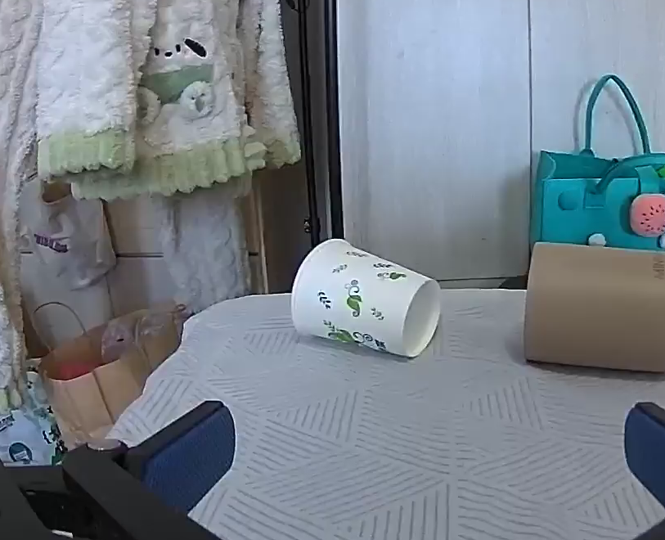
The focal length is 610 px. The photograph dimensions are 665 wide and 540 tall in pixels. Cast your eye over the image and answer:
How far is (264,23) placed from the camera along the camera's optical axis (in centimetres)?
94.7

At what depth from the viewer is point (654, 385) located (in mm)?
320

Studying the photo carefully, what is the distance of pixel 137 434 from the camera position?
30.3 cm

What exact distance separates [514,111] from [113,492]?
3.420 ft

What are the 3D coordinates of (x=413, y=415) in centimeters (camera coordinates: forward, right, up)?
(32.0, 4.2, -7.8)

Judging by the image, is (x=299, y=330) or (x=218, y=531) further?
(x=299, y=330)

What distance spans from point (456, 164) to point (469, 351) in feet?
2.34

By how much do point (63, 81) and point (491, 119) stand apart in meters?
0.71

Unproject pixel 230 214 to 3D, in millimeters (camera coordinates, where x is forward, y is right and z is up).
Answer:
(1095, -186, 99)

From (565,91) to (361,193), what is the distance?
0.41 m

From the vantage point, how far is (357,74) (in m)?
1.02

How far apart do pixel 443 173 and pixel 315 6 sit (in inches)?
17.83

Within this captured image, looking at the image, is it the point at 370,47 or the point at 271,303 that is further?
the point at 370,47

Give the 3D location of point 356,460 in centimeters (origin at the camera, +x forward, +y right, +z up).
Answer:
(28.3, 1.0, -9.1)

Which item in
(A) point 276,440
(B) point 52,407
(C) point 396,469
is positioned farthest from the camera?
(B) point 52,407

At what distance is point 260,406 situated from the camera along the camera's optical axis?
0.34 metres

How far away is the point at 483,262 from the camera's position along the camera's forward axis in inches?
42.85

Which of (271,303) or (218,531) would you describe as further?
(271,303)

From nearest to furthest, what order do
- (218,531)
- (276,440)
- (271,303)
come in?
(218,531) < (276,440) < (271,303)

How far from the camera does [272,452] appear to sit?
0.962ft

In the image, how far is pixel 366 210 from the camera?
3.539 feet

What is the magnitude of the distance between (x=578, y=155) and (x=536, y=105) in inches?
4.87

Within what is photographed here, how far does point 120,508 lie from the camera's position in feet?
0.25
